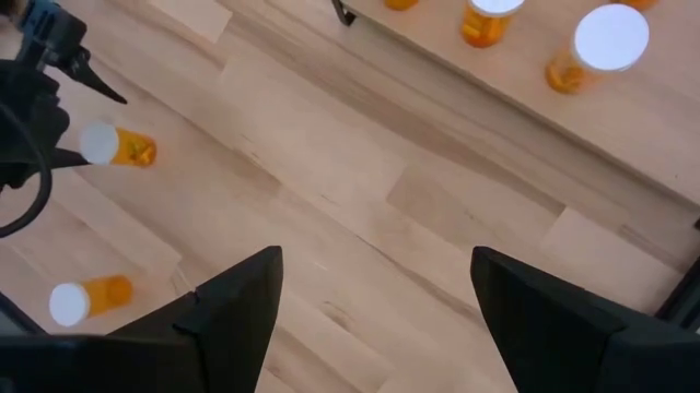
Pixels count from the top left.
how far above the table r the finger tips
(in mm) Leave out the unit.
265

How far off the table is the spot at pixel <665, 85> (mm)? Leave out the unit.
45

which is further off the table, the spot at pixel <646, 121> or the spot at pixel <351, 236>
spot at pixel <646, 121>

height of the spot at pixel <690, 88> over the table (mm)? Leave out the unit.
45

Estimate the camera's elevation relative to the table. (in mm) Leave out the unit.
375

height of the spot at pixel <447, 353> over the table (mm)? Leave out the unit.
0

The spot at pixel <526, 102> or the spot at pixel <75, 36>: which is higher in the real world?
spot at pixel <75, 36>

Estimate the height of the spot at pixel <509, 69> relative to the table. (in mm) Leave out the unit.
44

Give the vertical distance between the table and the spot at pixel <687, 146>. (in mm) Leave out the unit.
45

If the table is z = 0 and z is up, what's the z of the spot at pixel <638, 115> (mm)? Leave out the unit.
45

